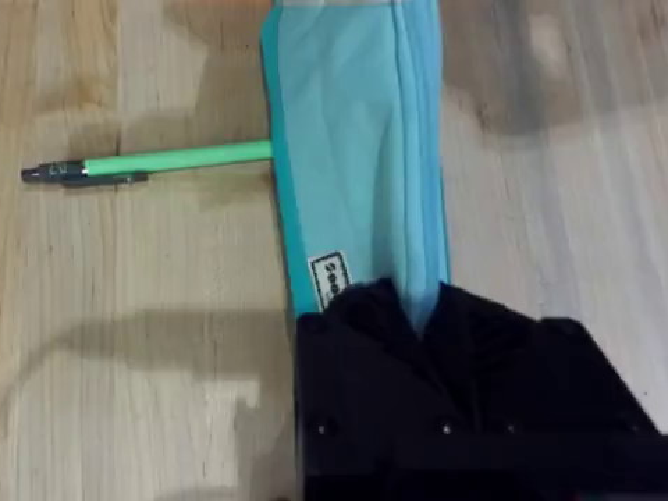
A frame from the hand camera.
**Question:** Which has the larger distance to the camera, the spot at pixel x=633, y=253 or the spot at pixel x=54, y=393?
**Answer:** That's the spot at pixel x=633, y=253.

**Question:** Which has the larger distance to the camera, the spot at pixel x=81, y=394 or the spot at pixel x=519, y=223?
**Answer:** That's the spot at pixel x=519, y=223.

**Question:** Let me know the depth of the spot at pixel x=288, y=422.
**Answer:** 255 mm.

